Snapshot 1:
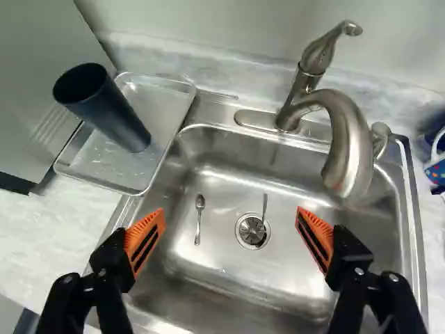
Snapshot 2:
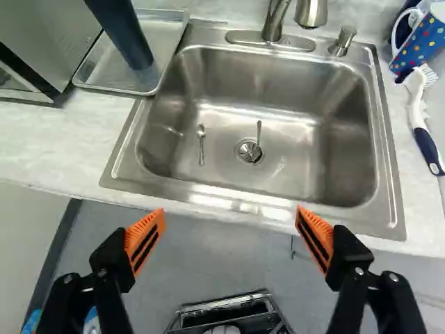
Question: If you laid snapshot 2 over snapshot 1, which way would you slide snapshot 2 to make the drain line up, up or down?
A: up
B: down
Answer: B: down

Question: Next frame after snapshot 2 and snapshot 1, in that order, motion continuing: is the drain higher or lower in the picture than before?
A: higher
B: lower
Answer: B: lower

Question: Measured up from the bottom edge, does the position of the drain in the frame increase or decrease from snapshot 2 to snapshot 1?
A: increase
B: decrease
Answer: B: decrease

